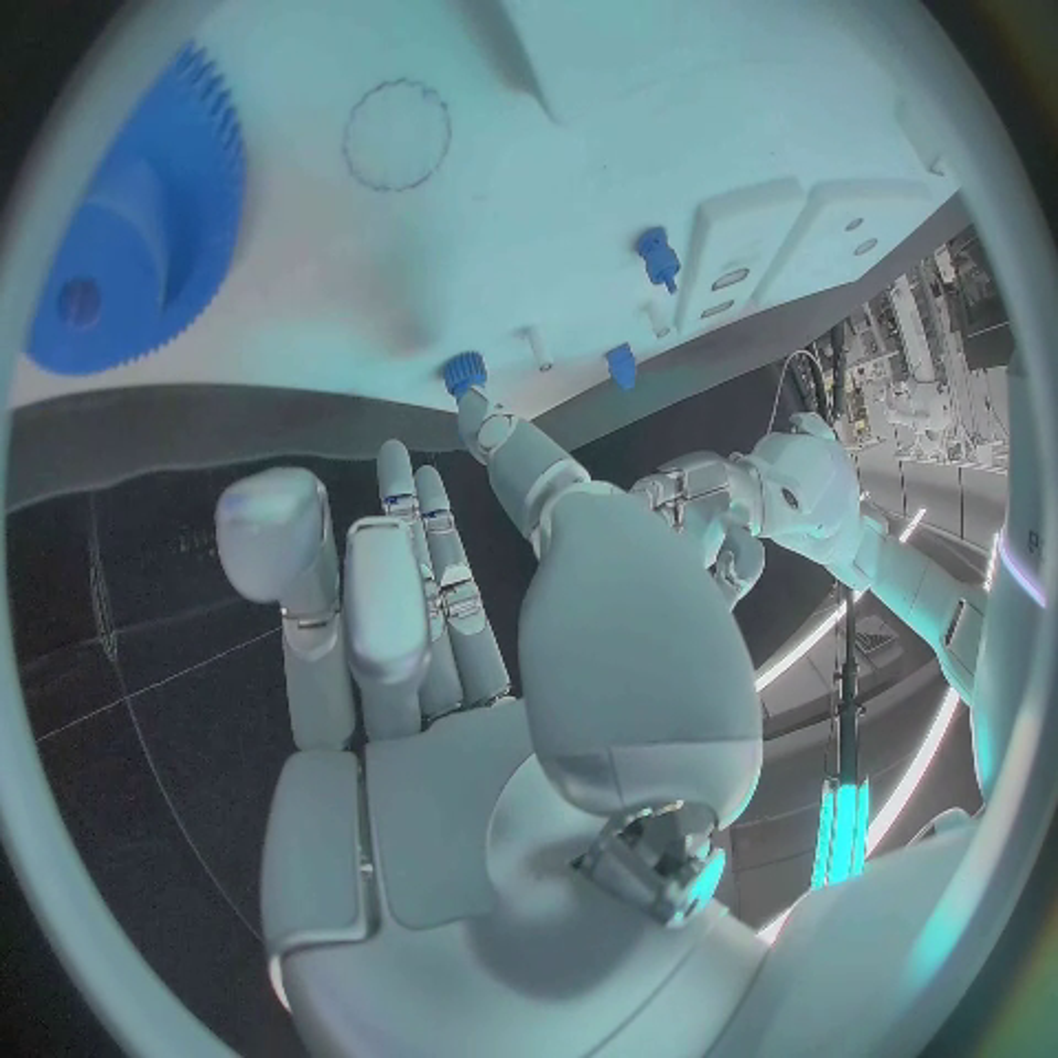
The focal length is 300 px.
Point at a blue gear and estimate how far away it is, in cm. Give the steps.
Pixel: (468, 369)
Opposite edges: (446, 383), (483, 362)
Apparent size = √((483 − 446)² + (383 − 362)²) = 43 px
Physical size ≈ 2.0 cm
Distance from the camera = focal length × physical size ÷ apparent size = 300 × 2.0 ÷ 43 = 14.0 cm
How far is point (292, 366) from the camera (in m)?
0.09
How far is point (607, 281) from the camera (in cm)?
11.9
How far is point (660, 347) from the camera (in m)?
0.23
